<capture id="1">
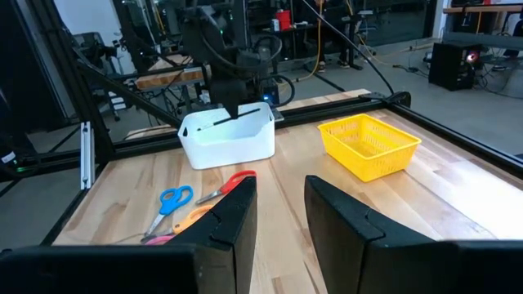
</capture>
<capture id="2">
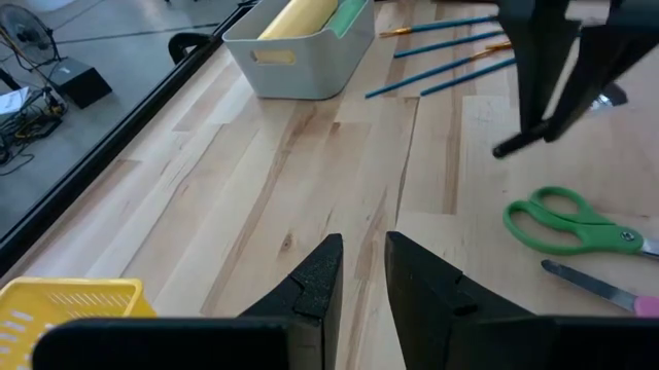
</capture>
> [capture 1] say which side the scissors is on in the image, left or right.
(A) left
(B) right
A
